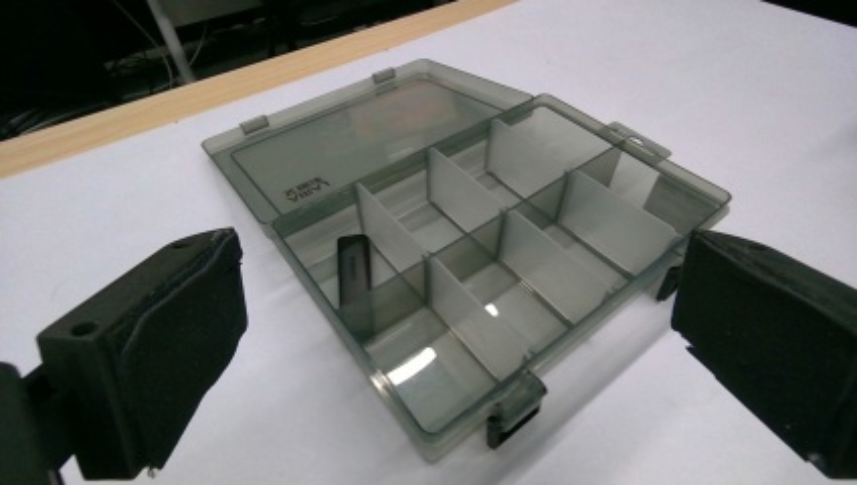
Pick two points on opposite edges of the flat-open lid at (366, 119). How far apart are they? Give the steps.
Physical span: about 19.5 cm
Opposite edges: (233, 183), (464, 73)
Span in the image = sqrt((464 - 233)^2 + (183 - 73)^2) = 256 px
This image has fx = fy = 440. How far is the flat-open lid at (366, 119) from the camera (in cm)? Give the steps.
Depth = focal length * physical span / span in the image = 440 * 19.5 / 256 = 33.5 cm
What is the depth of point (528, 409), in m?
0.167
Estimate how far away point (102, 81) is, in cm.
135.3
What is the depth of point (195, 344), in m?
0.074
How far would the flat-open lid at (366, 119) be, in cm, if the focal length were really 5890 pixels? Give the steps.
Depth = focal length * physical span / span in the image = 5890 * 19.5 / 256 = 448.7 cm
